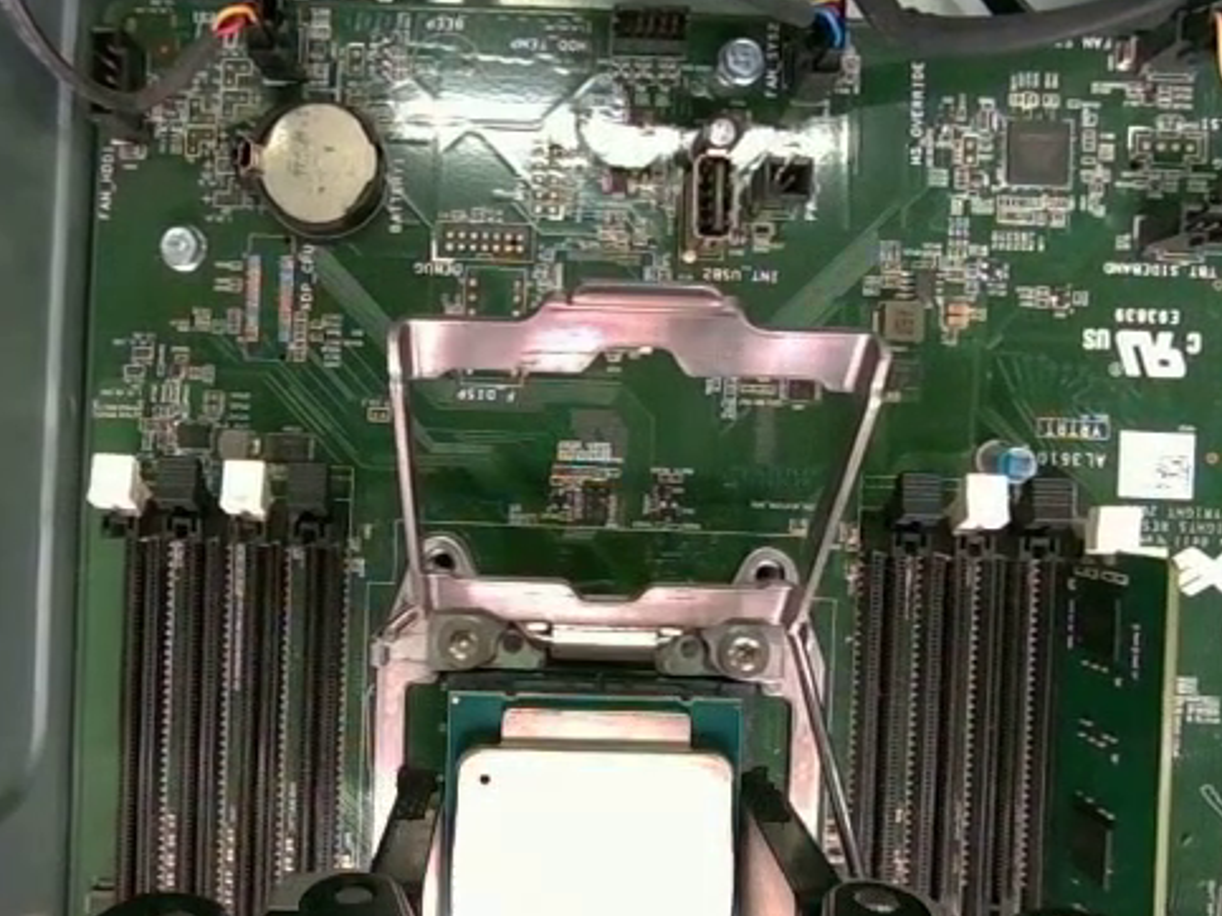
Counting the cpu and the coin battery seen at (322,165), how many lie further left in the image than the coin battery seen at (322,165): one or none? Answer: None.
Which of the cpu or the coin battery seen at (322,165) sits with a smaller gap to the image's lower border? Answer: The cpu.
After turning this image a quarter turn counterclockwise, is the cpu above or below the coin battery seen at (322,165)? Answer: Above.
